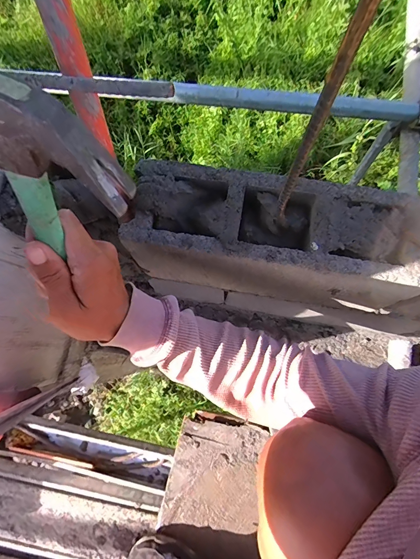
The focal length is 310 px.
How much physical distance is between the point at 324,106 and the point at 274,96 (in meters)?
0.694

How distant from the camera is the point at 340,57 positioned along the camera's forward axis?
0.617 feet

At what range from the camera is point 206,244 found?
398mm

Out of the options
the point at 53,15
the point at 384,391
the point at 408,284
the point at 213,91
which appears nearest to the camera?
the point at 53,15

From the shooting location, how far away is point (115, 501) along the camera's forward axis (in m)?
0.635

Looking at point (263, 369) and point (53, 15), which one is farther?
point (263, 369)

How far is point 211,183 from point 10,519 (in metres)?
0.769

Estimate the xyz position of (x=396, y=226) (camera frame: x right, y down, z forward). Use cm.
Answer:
(24.1, -6.9, 40.0)

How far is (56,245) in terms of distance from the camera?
0.247 metres

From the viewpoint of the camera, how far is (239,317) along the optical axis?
2.641ft

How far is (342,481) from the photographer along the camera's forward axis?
0.772ft

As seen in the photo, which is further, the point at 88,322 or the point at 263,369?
the point at 263,369

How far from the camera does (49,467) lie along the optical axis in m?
0.665

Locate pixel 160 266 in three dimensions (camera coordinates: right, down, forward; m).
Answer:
(-0.081, -0.022, 0.501)

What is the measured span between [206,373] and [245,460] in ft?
1.263

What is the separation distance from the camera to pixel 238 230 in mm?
405

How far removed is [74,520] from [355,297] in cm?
68.8

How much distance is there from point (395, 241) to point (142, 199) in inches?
13.00

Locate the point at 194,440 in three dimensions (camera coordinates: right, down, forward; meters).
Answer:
(-0.033, 0.332, 0.647)

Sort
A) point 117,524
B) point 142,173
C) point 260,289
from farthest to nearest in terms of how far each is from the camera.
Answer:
point 117,524 > point 260,289 > point 142,173

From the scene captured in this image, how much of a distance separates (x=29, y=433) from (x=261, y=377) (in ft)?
1.836

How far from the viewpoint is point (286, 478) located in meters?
0.243

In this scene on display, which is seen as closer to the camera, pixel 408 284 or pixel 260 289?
pixel 408 284
